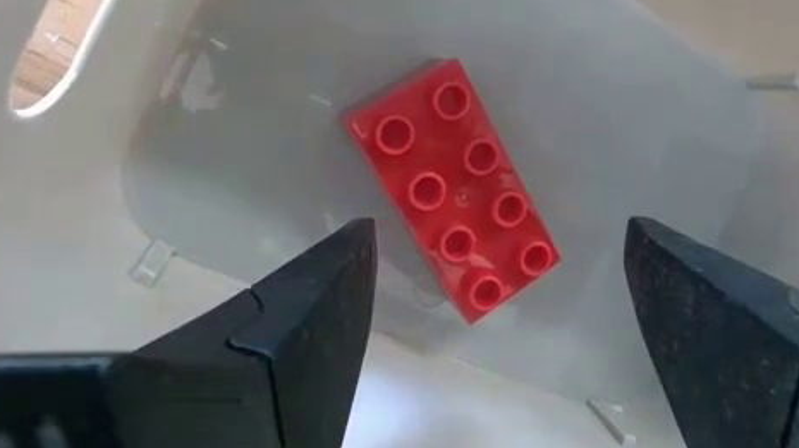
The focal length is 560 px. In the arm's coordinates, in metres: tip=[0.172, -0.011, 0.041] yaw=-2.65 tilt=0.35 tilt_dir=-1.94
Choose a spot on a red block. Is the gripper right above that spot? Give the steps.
Red block: at (421, 129)
Going straight down, the gripper lands at: (454, 197)
Gap right in the image ≈ -0.008 m
Gap up in the image ≈ 0.018 m
Image right, in the arm's axes = (cos(yaw), sin(yaw)) = (cos(-2.65), sin(-2.65)) = (-0.882, -0.472)
Image up, in the arm's axes = (-sin(yaw), cos(yaw)) = (0.472, -0.882)
Move = gap right × image right + gap up × image up = -0.008 × (-0.882, -0.472) + 0.018 × (0.472, -0.882) = (0.016, -0.012) m
Target = tip + move = (0.172, -0.011) + (0.016, -0.012) = (0.188, -0.023) m
Distance to move = √(0.016² + (-0.012)²) = 0.02000 m
Lined up (within 0.02 m)? 0.02000 ≥ 0.02, so no
